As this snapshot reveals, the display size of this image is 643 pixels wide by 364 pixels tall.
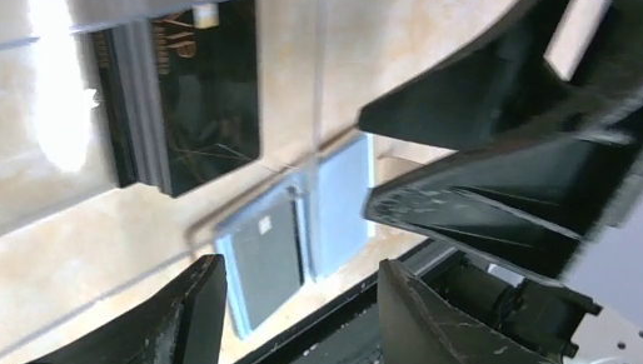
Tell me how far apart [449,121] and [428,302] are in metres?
0.176

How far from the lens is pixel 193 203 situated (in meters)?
0.283

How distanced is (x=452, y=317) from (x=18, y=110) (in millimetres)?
177

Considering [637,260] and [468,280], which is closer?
[468,280]

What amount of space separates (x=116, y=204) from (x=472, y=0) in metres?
0.310

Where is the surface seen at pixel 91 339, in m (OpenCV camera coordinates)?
(-0.038, 0.026, 0.086)

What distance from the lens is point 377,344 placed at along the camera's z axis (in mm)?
527

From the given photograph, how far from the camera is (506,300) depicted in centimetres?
54.7

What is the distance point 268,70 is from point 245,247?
0.335ft

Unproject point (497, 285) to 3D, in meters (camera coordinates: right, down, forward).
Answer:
(0.180, 0.107, 0.559)

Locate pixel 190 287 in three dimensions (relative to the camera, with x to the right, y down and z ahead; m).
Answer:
(-0.028, 0.023, 0.114)

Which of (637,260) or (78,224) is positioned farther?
(637,260)

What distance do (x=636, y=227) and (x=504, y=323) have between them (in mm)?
358

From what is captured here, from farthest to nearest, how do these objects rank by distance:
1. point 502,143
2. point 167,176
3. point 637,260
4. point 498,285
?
point 637,260 → point 498,285 → point 167,176 → point 502,143

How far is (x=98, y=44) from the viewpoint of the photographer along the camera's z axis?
8.30 inches

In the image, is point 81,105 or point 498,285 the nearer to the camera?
point 81,105

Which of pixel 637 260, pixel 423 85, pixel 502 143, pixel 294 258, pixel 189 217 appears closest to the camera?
pixel 502 143

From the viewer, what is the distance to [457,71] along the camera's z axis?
0.255m

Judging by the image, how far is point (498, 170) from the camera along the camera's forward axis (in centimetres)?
20.0

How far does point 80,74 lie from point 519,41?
18.8 cm

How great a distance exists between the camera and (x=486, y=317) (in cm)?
54.6

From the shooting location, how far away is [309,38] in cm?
30.3

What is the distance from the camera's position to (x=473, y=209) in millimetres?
211
